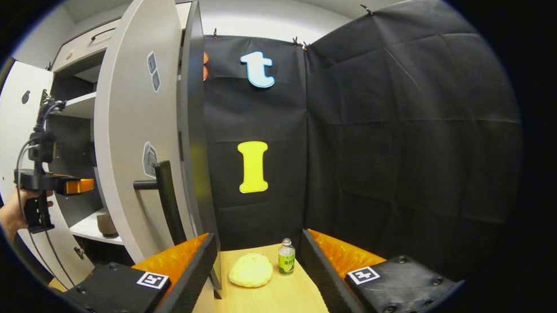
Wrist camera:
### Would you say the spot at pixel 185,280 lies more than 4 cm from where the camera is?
yes

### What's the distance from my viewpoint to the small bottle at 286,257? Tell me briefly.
Estimated at 61.4 cm.

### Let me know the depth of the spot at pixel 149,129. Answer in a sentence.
It's 17.0 cm away.

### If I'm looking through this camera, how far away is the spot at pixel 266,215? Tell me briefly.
Looks like 107.8 cm.

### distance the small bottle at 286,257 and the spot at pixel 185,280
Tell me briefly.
Close to 66.9 cm.

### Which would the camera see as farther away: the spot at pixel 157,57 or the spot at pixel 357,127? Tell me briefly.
Probably the spot at pixel 357,127.

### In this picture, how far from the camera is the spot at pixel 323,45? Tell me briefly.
Approximately 90.9 cm.

